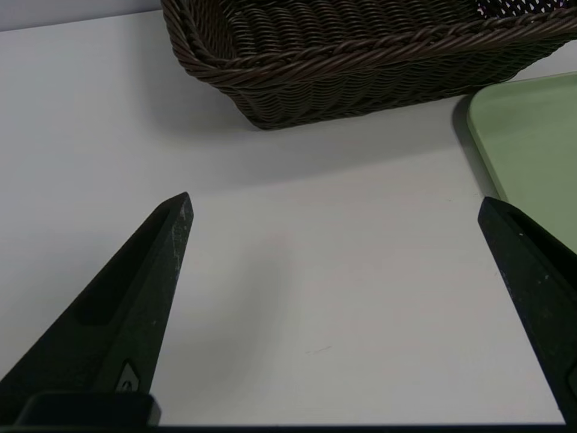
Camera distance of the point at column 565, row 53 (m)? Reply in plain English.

Measured from the camera, the point at column 565, row 53 is 0.339 m away.

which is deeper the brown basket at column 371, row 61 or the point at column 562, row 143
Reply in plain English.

Of the brown basket at column 371, row 61 and the point at column 562, row 143, the one sitting further away is the point at column 562, row 143.

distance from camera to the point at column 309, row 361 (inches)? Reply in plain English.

From the viewpoint of this photo, the point at column 309, row 361 is 9.5 in away.

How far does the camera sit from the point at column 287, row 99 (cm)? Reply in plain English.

Measured from the camera, the point at column 287, row 99 is 26.1 cm away.

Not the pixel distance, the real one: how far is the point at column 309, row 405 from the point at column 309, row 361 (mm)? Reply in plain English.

The actual distance between the point at column 309, row 405 and the point at column 309, row 361 is close to 25 mm.

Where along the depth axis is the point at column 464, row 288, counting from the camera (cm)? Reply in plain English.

The camera sees the point at column 464, row 288 at a depth of 25.4 cm.

